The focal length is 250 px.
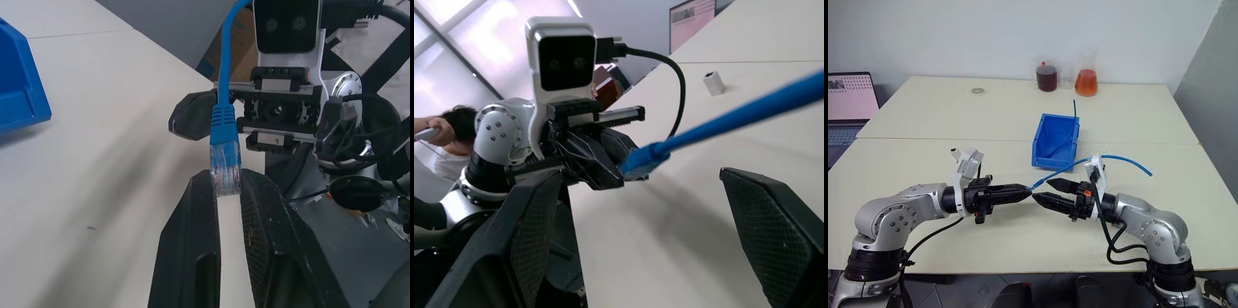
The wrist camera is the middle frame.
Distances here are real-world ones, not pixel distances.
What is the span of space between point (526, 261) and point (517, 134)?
0.22 m

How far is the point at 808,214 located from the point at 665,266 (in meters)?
0.20

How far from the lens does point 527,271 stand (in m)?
0.07

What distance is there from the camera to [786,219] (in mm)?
64

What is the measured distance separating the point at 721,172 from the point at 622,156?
0.173 feet

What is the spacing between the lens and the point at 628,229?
312 millimetres

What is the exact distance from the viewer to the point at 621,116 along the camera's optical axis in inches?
8.41

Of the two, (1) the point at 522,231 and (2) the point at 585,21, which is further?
(2) the point at 585,21

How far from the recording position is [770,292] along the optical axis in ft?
0.23

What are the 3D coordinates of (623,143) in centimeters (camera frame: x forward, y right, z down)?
(14.2, 0.3, -0.7)

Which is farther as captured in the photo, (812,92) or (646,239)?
(646,239)

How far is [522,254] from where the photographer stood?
0.209ft

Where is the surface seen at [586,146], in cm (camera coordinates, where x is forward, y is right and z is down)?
(14.5, -1.8, -0.5)

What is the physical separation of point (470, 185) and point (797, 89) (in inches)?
13.15

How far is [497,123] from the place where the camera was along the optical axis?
26.2 centimetres

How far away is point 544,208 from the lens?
0.08 metres

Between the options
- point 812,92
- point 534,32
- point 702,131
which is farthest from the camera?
point 534,32

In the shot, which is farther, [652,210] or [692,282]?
[652,210]

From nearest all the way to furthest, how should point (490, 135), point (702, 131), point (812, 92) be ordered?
point (812, 92), point (702, 131), point (490, 135)

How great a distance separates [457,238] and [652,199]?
9.54 inches

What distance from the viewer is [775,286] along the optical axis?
0.07m

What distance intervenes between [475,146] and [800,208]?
0.30 m

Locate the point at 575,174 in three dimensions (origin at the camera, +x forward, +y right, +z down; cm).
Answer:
(15.9, -2.7, 1.1)
